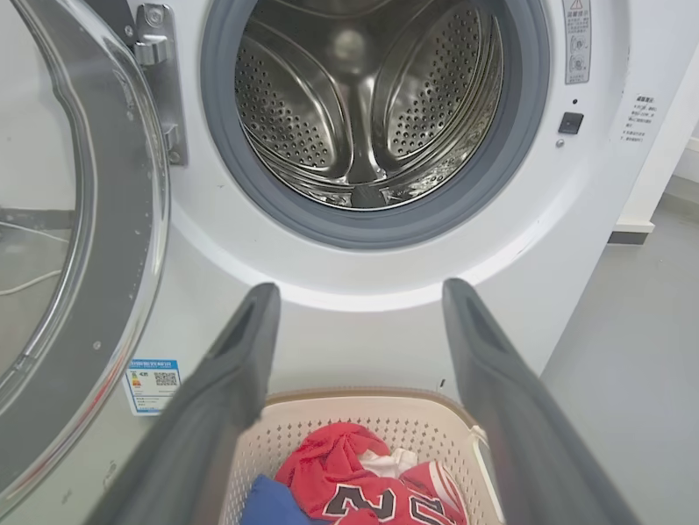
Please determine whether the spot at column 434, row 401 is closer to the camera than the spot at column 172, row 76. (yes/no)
No.

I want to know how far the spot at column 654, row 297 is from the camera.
102.5 centimetres.

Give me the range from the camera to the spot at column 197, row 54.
39.3 centimetres.

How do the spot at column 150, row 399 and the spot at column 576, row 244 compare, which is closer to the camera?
The spot at column 576, row 244.

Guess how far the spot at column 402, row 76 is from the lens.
78.0 centimetres.

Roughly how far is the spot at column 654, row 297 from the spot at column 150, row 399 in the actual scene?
112.8 centimetres.

